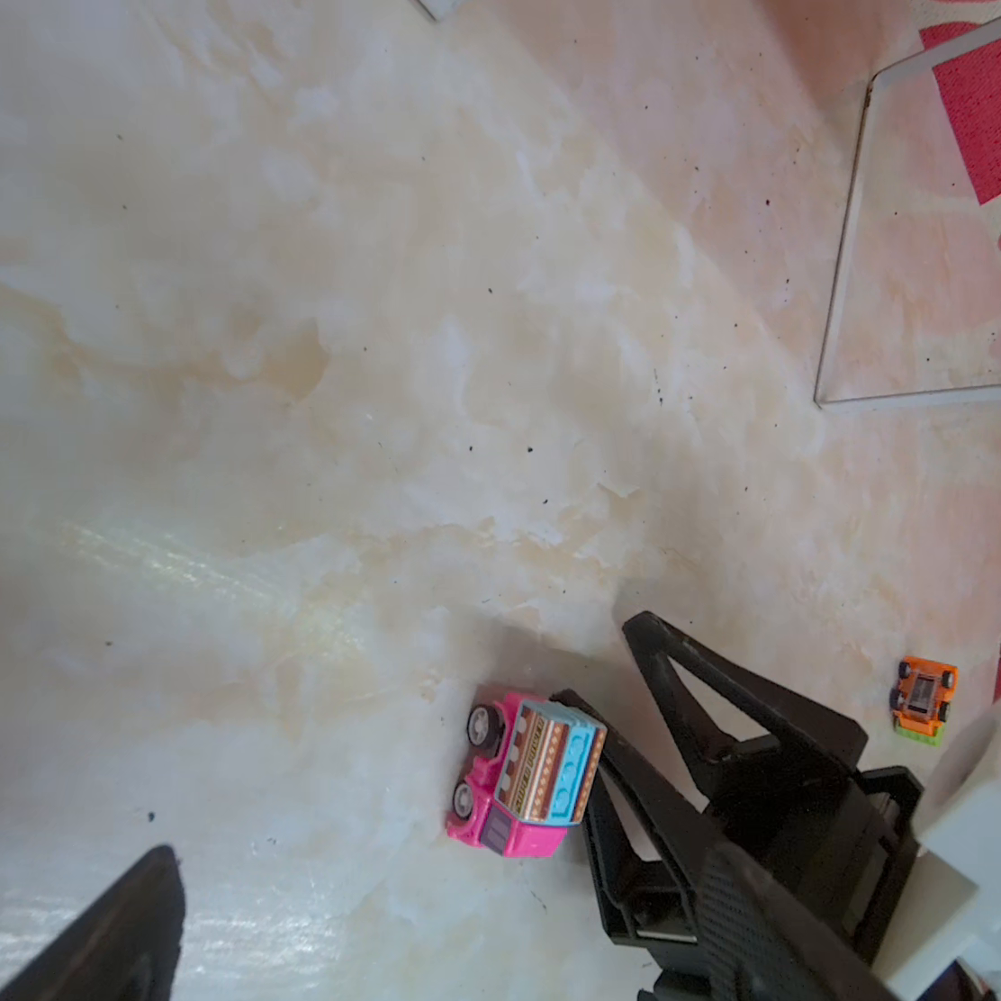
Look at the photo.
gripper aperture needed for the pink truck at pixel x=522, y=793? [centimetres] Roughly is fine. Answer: around 4 centimetres
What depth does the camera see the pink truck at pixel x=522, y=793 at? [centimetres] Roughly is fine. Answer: around 18 centimetres
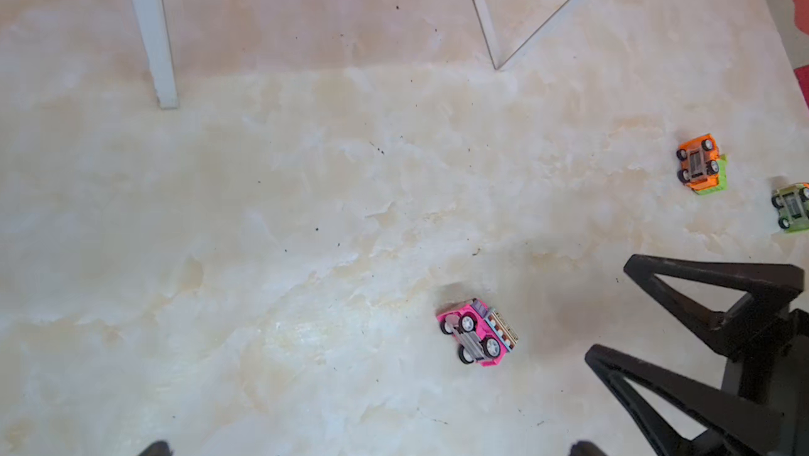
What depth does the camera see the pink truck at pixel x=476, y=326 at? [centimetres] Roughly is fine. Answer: around 29 centimetres
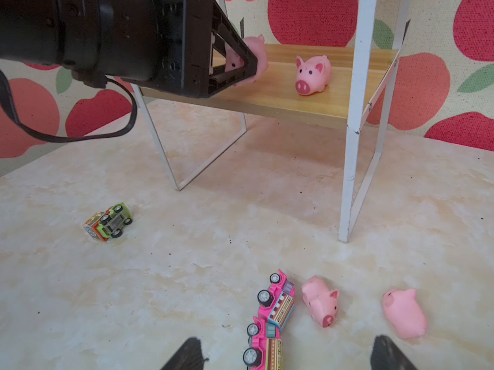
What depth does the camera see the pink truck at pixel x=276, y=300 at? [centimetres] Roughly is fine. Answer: around 27 centimetres
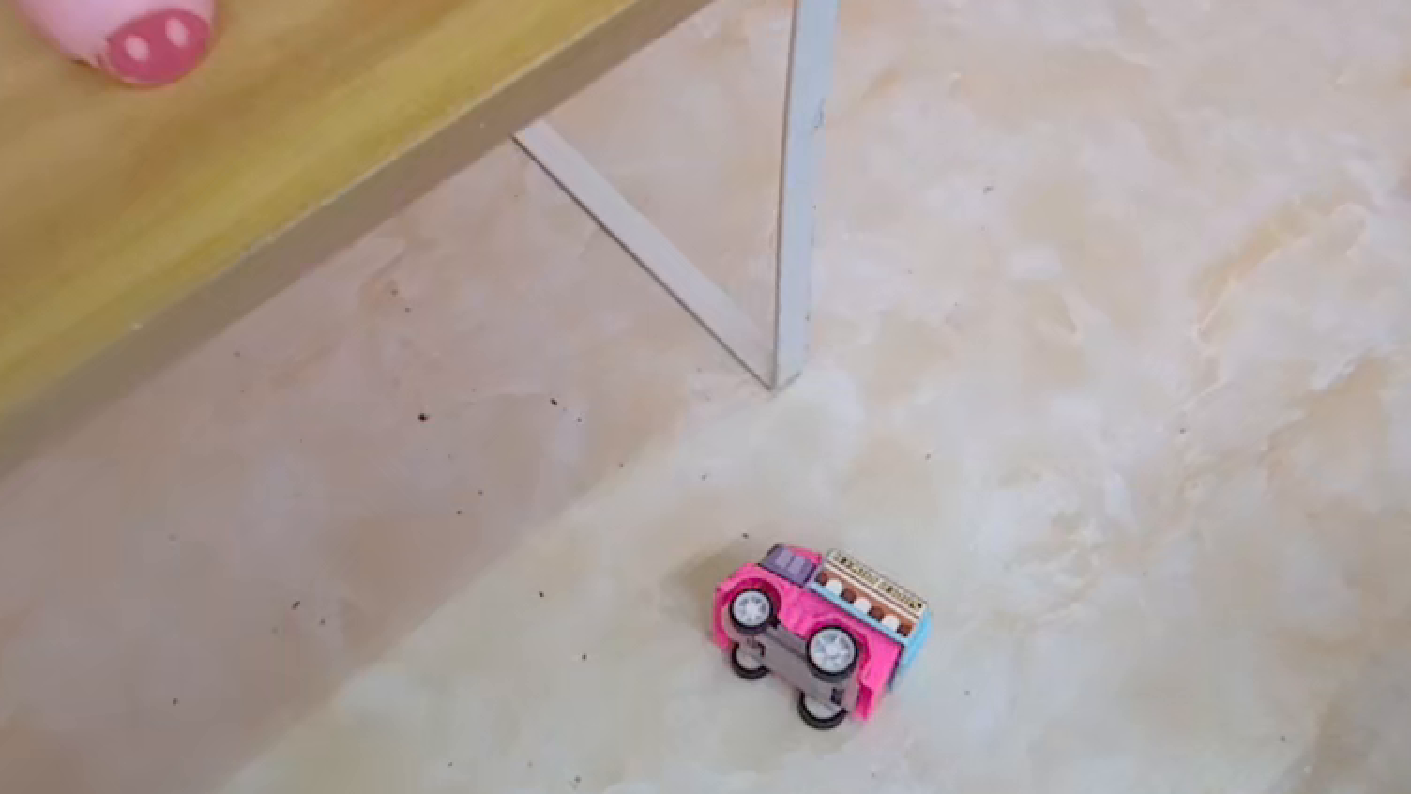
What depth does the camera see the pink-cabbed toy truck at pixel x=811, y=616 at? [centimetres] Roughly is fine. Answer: around 31 centimetres
